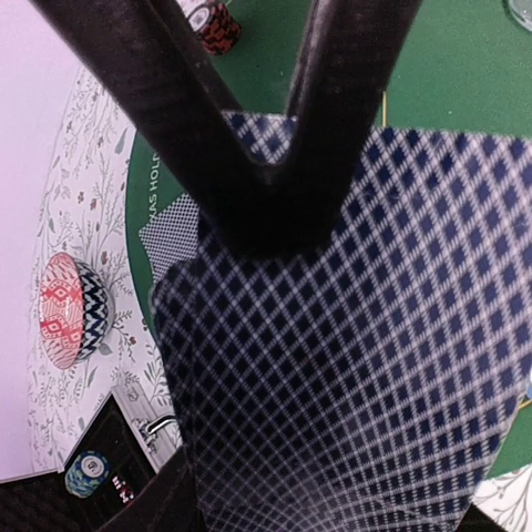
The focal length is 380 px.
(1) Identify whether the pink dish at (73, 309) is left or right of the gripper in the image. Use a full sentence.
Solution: The lateral correction needed for the pink dish at (73, 309) is to the left.
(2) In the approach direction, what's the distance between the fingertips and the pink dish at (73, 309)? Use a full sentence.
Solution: The approach-axis offset between the TCP and the pink dish at (73, 309) is 9.7 inches.
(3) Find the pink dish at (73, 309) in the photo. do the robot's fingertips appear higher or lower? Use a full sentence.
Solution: The robot's fingertips are lower in the photo.
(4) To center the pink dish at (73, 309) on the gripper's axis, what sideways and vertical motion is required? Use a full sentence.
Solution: The in-plane displacement from the gripper axis to the pink dish at (73, 309) amounts to 10.2 inches to the left and 4.8 inches down.
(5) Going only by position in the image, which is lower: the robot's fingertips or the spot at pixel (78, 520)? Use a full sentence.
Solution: In the image, the spot at pixel (78, 520) appears lower than the robot's fingertips.
